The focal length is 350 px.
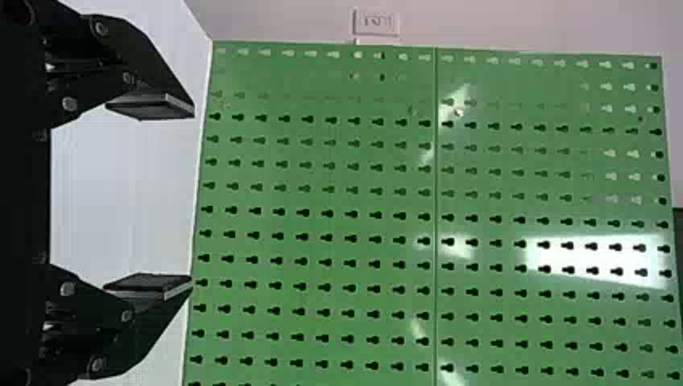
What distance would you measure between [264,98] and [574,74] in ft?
2.269

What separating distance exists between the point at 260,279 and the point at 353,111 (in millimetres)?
405

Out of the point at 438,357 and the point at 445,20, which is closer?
the point at 438,357

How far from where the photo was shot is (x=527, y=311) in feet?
2.309

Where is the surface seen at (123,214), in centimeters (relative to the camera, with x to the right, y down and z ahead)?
(-32.7, 2.9, 52.0)

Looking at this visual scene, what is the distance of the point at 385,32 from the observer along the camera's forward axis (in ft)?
3.041

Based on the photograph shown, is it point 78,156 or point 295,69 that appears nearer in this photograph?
point 78,156

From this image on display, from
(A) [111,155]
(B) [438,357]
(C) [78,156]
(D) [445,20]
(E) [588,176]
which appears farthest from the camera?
(D) [445,20]

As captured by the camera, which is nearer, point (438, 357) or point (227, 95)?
point (438, 357)

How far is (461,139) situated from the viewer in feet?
2.461

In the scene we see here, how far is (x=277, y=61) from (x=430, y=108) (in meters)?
0.354

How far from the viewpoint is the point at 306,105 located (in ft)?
2.489

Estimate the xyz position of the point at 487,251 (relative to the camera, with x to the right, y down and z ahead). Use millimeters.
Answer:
(304, 117, 719)

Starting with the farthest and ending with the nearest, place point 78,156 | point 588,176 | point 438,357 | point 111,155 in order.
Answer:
point 588,176 → point 438,357 → point 111,155 → point 78,156

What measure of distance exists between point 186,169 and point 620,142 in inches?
36.26

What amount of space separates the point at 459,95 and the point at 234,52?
1.676 feet

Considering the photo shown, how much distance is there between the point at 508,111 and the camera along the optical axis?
0.759 meters

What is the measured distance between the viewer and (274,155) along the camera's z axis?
2.436 ft

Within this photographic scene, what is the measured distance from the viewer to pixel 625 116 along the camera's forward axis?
758 mm

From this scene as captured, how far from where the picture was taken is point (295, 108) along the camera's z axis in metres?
0.757

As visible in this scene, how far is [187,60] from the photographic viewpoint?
68.7cm

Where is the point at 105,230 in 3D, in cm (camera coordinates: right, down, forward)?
(-33.3, 5.0, 48.8)

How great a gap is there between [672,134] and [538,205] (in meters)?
0.596
